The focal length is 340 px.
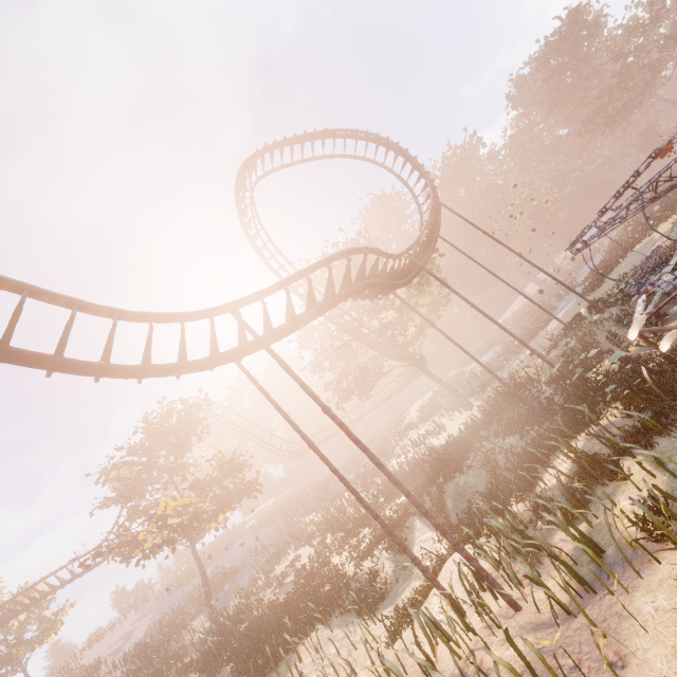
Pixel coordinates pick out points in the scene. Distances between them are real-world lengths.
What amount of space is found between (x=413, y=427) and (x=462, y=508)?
80.3 feet

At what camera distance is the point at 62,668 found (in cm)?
3675

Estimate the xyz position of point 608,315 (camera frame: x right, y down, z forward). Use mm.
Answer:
(13686, -1152, 17141)

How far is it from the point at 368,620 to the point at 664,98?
7415 centimetres

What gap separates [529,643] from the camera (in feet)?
15.8

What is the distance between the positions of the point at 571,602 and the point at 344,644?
9.88 metres

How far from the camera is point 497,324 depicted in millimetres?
15242

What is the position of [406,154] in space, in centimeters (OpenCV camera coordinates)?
(483, -1299, 2395)

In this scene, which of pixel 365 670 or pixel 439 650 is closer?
pixel 439 650

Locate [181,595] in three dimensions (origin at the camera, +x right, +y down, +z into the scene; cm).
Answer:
(-1856, 3031, 4000)

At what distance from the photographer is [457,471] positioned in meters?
16.1

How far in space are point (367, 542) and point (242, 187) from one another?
2300 centimetres

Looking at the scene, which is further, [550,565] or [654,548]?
[550,565]

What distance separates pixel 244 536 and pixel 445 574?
48.9 m

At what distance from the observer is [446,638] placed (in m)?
7.39

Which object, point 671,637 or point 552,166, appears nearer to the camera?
point 671,637

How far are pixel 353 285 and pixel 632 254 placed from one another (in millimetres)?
24604

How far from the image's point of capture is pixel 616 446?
7.92 metres

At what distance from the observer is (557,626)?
566 centimetres

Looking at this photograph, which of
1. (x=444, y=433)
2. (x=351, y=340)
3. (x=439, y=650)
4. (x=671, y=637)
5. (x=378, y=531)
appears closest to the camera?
(x=671, y=637)

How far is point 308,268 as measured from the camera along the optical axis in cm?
1096

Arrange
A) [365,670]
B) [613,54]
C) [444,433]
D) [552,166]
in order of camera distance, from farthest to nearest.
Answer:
[552,166] > [613,54] > [444,433] > [365,670]

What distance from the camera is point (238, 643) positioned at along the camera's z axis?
58.3 ft
